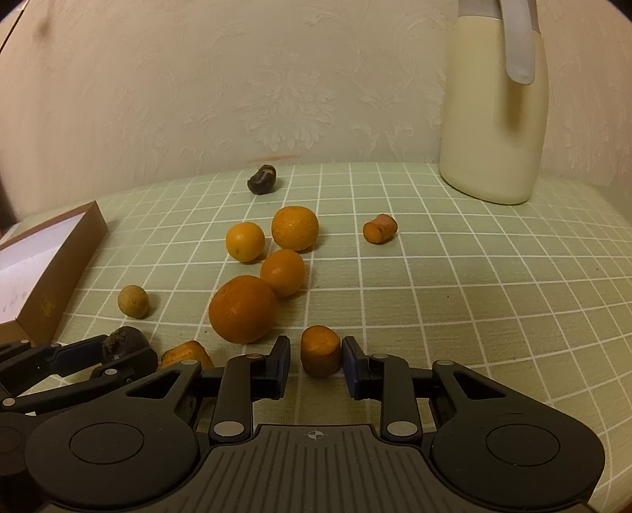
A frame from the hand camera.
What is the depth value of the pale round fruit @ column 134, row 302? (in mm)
That's 195 mm.

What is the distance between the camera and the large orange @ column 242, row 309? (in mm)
Estimated at 165 mm.

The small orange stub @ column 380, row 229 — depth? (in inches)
The small orange stub @ column 380, row 229 sits about 9.4 in away.

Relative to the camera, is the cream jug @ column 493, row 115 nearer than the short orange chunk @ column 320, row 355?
No.

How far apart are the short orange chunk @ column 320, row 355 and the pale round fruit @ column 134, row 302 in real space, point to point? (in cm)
About 15.5 cm.

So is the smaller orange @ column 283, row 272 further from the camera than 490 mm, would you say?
No.

